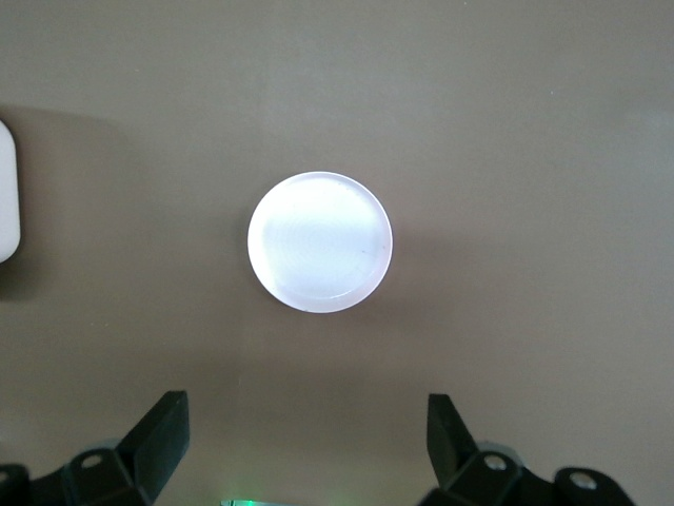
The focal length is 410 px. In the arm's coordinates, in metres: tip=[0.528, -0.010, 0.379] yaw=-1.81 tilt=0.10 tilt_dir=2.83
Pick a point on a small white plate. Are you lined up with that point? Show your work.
Small white plate: pixel (319, 232)
Spot straight below the gripper: (330, 239)
Gap right in the picture ~ -0.014 m
Gap up in the picture ~ 0.009 m
Picture right, in the arm's axes = (cos(yaw), sin(yaw)) = (cos(-1.81), sin(-1.81)) = (-0.237, -0.972)
Picture up, in the arm's axes = (-sin(yaw), cos(yaw)) = (0.972, -0.237)
Move = gap right * picture right + gap up * picture up = -0.014 * (-0.237, -0.972) + 0.009 * (0.972, -0.237) = (0.012, 0.011) m
Goal = tip + move = (0.528, -0.010) + (0.012, 0.011) = (0.540, 0.001) m
Length of the move = sqrt(0.012**2 + 0.011**2) = 0.016 m
Lined up (within 0.02 m)? 0.016 < 0.02, so yes
